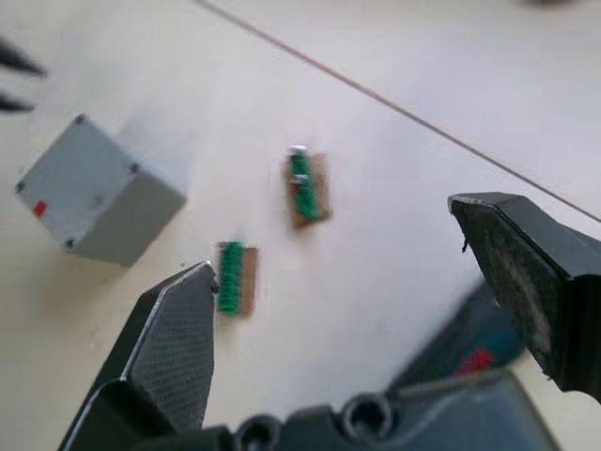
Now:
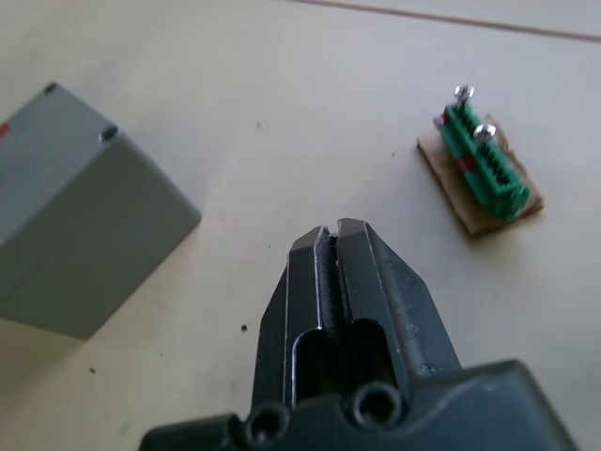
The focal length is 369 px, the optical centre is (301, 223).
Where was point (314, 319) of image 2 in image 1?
on the gripper
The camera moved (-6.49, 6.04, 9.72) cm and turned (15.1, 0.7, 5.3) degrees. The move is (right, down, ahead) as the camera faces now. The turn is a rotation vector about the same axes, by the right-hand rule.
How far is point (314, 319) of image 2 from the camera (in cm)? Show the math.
Match in image 1: it moves with the camera, so can't triangulate
Depth by eye ≈ 6.5 cm
